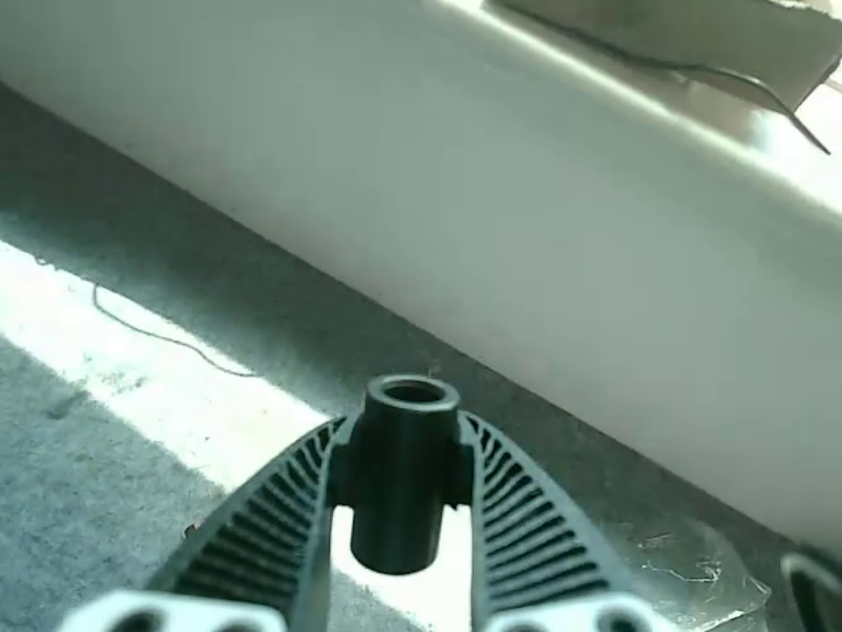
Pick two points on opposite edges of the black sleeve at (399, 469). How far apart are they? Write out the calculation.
True size ≈ 4.1 cm
Opposite edges: (399, 374), (399, 574)
Size in the image = 574 - 374 = 200 px
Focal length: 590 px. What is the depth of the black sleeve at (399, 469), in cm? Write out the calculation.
Distance = focal length * true size / size in the image = 590 * 4.1 / 200 = 12.1 cm
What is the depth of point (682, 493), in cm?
50.0
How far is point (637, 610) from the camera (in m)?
0.073
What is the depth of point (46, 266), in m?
0.466
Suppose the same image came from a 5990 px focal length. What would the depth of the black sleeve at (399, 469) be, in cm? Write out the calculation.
Distance = focal length * true size / size in the image = 5990 * 4.1 / 200 = 122.8 cm
